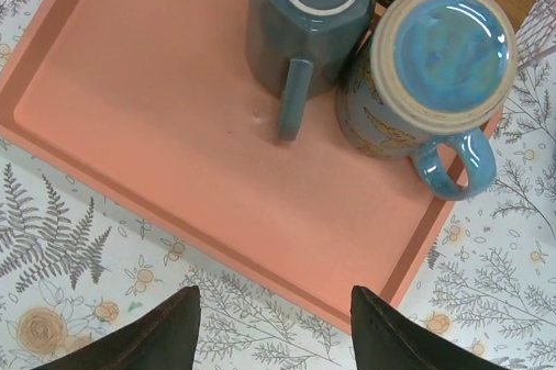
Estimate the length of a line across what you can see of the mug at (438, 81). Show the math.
Physical size ≈ 8.0 cm
Edges: (368, 40), (493, 114)
Size in pixels = √((493 − 368)² + (114 − 40)²) = 145 px
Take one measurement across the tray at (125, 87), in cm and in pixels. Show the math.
Physical size ≈ 34.0 cm
Edges: (40, 5), (436, 233)
Size in pixels = √((436 − 40)² + (233 − 5)²) = 457 px
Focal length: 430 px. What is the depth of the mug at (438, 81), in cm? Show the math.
Depth = focal length × physical size / size in pixels = 430 × 8.0 / 145 = 23.7 cm
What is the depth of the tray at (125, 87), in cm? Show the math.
Depth = focal length × physical size / size in pixels = 430 × 34.0 / 457 = 32.0 cm
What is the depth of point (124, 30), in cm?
33.2
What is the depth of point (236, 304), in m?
0.368
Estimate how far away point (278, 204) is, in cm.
34.9
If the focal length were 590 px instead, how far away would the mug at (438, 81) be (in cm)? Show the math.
Depth = focal length × physical size / size in pixels = 590 × 8.0 / 145 = 32.6 cm
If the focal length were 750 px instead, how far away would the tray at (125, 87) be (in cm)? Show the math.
Depth = focal length × physical size / size in pixels = 750 × 34.0 / 457 = 55.8 cm
